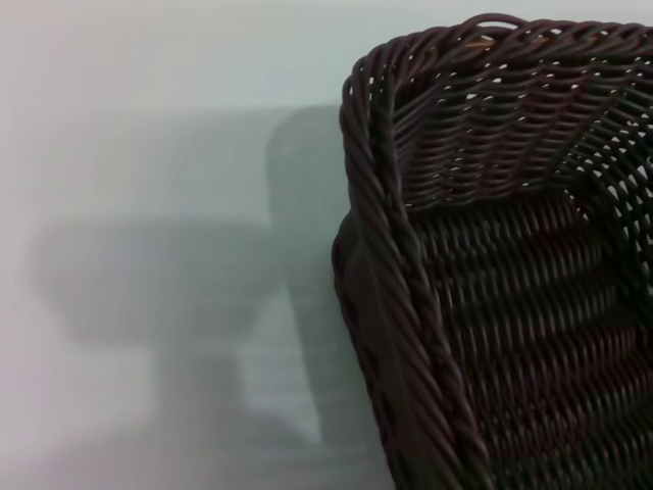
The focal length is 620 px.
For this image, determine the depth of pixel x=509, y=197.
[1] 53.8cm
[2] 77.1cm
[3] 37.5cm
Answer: 3
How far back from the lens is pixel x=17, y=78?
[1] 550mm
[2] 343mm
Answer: 2
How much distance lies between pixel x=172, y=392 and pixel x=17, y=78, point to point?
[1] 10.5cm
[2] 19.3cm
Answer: 2
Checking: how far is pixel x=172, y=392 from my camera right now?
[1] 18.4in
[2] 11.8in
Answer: 2
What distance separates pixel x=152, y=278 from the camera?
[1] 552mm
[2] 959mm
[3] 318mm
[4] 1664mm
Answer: 3
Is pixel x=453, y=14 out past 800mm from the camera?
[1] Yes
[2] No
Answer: 2
